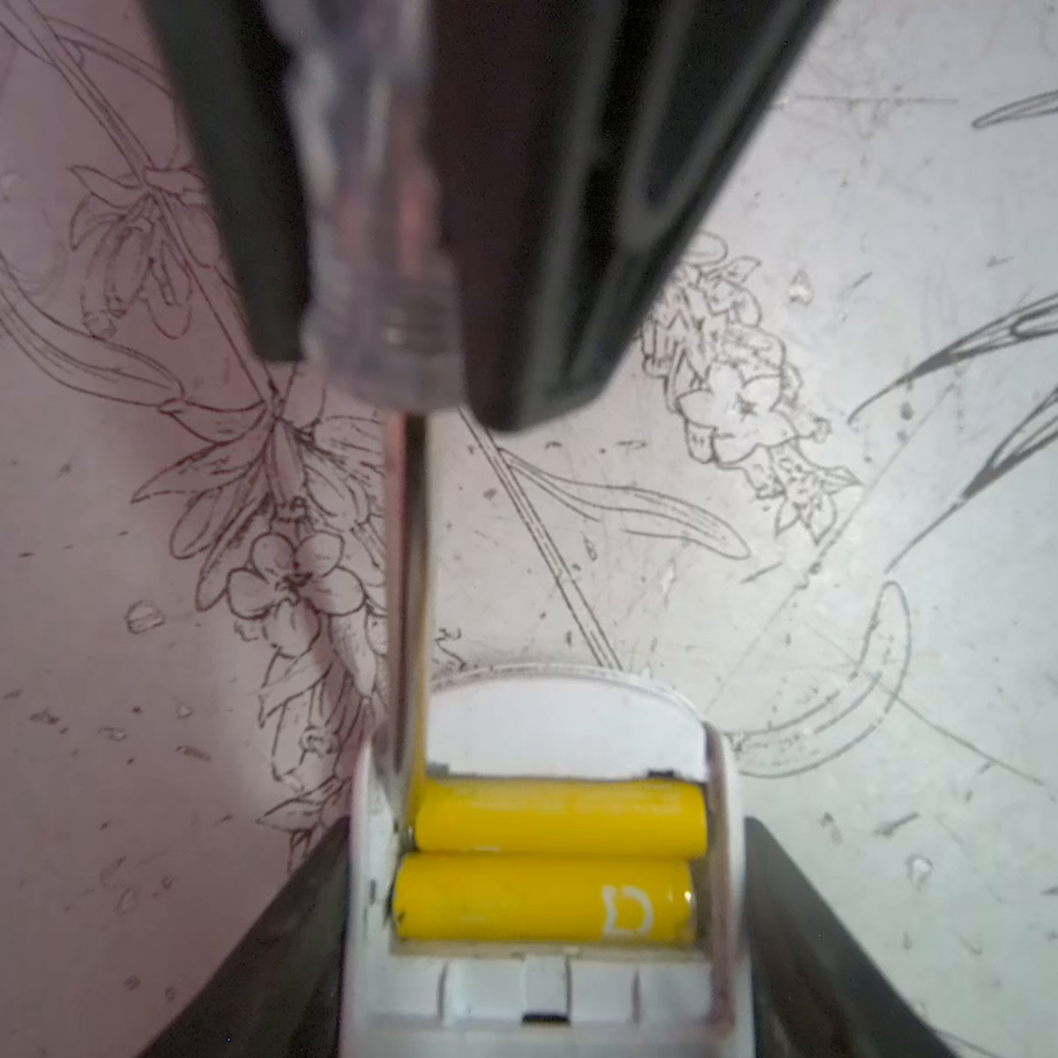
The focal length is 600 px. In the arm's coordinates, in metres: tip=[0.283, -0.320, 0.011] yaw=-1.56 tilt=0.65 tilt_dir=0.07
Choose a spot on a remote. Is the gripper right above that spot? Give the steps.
Remote: pixel (536, 994)
Spot straight below the gripper: (539, 861)
Gap right in the picture ≈ 0.001 m
Gap up in the picture ≈ -0.012 m
Picture right, in the arm's axes = (cos(yaw), sin(yaw)) = (cos(-1.56), sin(-1.56)) = (0.011, -1.000)
Picture up, in the arm's axes = (-sin(yaw), cos(yaw)) = (1.000, 0.011)
Move = gap right · picture right + gap up · picture up = 0.001 · (0.011, -1.000) + (-0.012) · (1.000, 0.011) = (-0.012, -0.001) m
Target = tip + move = (0.283, -0.320) + (-0.012, -0.001) = (0.271, -0.321) m
Length of the move = √((-0.012)² + (-0.001)²) = 0.012 m
Lined up (within 0.02 m)? 0.012 < 0.02, so yes
